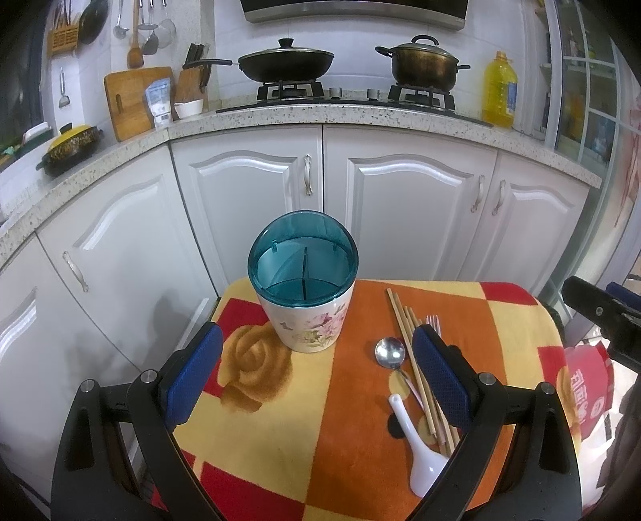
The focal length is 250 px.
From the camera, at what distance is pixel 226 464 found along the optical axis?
0.621 ft

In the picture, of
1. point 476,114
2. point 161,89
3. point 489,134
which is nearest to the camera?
point 489,134

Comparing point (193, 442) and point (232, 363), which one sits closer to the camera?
point (193, 442)

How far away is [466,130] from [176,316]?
976 mm

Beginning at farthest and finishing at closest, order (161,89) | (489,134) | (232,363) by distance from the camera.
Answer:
1. (161,89)
2. (489,134)
3. (232,363)

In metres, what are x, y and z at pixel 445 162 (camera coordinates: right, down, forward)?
(0.309, -0.242, 0.503)

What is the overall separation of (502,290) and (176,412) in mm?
506

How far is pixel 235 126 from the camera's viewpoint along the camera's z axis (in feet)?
1.659

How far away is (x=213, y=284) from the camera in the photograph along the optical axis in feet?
3.090

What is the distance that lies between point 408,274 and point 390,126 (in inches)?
17.98

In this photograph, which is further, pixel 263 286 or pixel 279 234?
pixel 279 234

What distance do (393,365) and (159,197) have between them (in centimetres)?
69.4

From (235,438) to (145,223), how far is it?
0.575m

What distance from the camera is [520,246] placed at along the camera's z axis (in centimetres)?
59.3

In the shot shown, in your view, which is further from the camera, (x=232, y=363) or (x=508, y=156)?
(x=508, y=156)

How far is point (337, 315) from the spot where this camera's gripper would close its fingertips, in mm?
137

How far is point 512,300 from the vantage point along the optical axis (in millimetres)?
349

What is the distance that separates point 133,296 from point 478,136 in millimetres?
931

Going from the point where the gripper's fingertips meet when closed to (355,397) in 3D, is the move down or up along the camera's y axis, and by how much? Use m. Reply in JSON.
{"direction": "down", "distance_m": 0.125}

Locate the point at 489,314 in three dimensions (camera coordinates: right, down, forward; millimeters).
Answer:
(289, 86, 335)

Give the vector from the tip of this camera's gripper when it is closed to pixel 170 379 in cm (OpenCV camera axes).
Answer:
(-4.9, 0.5, -6.4)

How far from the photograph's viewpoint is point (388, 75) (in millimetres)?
795

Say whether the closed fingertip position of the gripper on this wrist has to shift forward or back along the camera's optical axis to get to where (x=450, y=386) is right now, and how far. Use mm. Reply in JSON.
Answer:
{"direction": "back", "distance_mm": 60}

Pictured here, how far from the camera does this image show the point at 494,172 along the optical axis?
480 millimetres

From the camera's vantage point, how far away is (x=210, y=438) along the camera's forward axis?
212mm

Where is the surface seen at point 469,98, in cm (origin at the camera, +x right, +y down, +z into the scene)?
(67.7, -72.8, 75.8)

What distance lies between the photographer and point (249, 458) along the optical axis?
0.653ft
